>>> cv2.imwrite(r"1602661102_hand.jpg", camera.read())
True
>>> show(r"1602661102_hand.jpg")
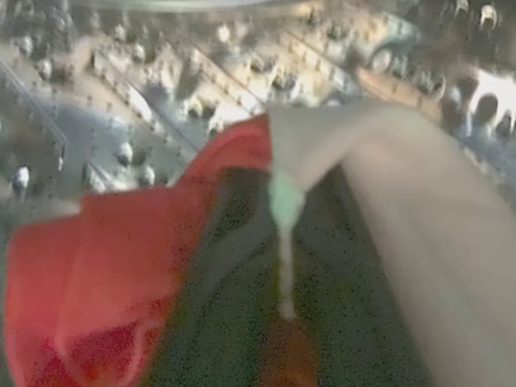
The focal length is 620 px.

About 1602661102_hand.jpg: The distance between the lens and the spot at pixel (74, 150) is 27.4 cm.
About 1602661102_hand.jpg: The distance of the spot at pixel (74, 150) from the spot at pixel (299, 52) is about 11.5 cm.
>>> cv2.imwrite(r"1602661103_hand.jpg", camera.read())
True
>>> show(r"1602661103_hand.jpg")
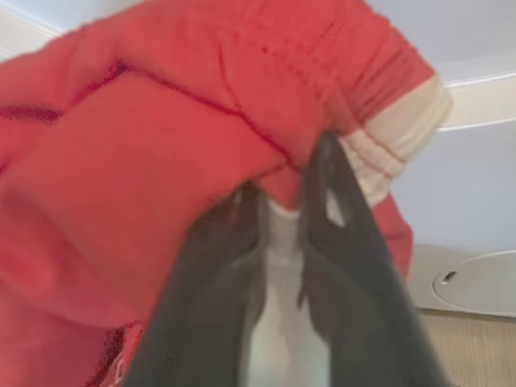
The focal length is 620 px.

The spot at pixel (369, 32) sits 9.2 cm from the camera.
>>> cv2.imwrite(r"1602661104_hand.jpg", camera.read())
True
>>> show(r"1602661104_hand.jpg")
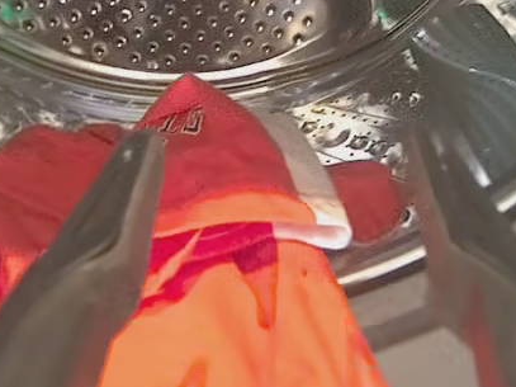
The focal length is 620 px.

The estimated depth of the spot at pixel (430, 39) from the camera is 42.0 cm.
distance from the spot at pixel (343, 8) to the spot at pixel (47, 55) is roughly 22.2 cm
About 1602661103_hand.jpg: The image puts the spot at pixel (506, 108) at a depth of 28.3 cm.
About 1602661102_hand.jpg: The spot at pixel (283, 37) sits 30.6 cm from the camera.
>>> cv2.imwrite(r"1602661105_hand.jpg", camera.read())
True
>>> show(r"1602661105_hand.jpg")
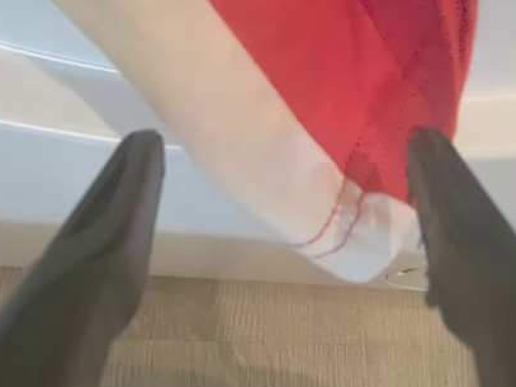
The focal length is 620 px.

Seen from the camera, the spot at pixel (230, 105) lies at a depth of 11.0 cm.
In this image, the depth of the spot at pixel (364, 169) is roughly 12.5 cm.
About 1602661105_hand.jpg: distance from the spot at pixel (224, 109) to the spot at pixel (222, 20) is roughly 1.6 cm
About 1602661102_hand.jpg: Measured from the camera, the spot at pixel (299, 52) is 30.2 cm away.
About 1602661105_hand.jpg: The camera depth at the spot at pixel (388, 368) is 44.2 cm.
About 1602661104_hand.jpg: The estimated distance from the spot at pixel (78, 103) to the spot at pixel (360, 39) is 21.4 cm.
